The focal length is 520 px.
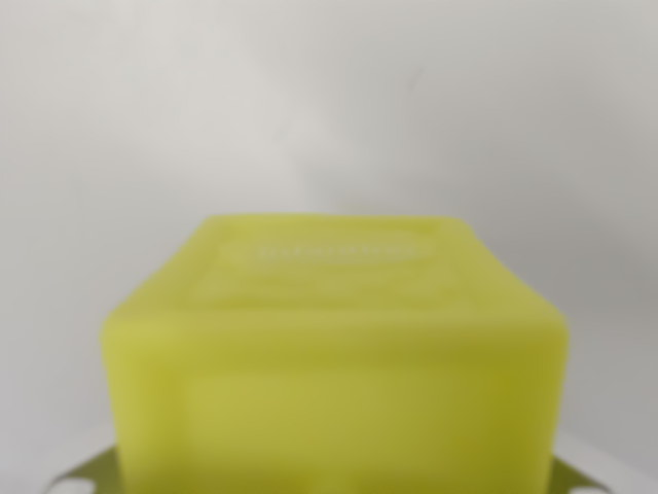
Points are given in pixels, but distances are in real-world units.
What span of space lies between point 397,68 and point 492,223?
0.066 m

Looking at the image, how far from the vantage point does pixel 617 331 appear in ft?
0.674

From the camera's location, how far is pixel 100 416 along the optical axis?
21.9 cm

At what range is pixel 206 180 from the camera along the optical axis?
19.0cm

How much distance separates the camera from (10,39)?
17.8cm

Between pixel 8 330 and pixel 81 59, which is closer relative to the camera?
pixel 81 59

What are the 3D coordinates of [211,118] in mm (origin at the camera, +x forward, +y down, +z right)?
(184, -46, -45)

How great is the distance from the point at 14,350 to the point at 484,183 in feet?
0.639

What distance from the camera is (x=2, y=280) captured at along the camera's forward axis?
20.2cm

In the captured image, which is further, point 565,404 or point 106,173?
point 565,404

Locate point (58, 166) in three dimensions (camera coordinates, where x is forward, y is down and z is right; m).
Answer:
(0.189, -0.030, -0.101)

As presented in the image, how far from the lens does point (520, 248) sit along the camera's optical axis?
19.6 centimetres

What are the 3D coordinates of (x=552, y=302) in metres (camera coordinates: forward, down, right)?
(0.202, 0.021, 0.083)

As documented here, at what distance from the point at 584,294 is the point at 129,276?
175 millimetres

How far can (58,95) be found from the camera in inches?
7.19

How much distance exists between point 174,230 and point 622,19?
17.2cm

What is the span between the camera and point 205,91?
0.595ft

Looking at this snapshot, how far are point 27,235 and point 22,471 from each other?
108 mm

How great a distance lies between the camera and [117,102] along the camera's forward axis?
0.600ft

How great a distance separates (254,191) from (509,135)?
3.67 inches

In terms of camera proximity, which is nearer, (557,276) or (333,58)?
(333,58)
